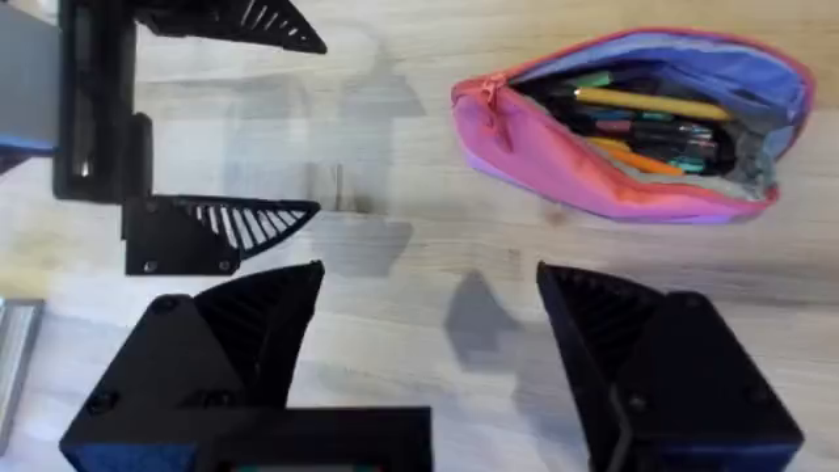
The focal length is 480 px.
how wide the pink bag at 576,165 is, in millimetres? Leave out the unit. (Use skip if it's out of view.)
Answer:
115
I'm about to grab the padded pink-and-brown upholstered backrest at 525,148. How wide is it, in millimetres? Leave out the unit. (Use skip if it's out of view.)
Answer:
skip
